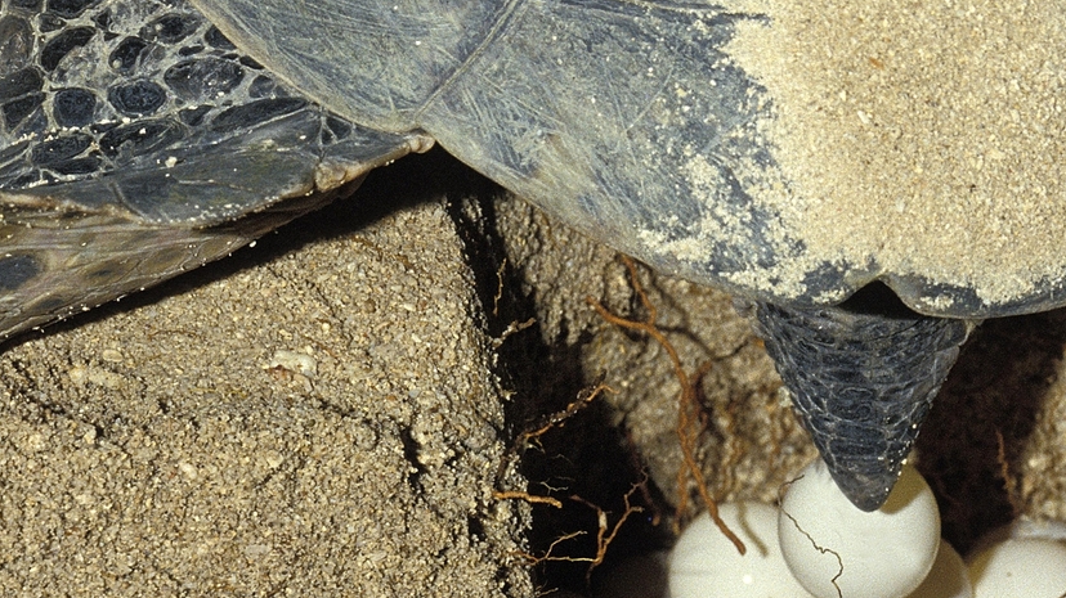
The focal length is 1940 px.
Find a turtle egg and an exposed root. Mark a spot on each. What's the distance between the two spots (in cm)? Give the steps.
Turtle egg: pixel (740, 584), depth ≈ 56.4 cm
Exposed root: pixel (684, 403), depth ≈ 56.2 cm
Gap in the image plane ≈ 5.5 cm
Depth gap = 56.4 - 56.2 = 0.2 cm
Total distance = sqrt(gap in the image plane^2 + depth gap^2) = sqrt(5.5^2 + 0.2^2) = 5.5 cm
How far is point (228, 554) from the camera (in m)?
0.455
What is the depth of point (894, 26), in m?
0.395
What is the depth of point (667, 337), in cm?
58.9
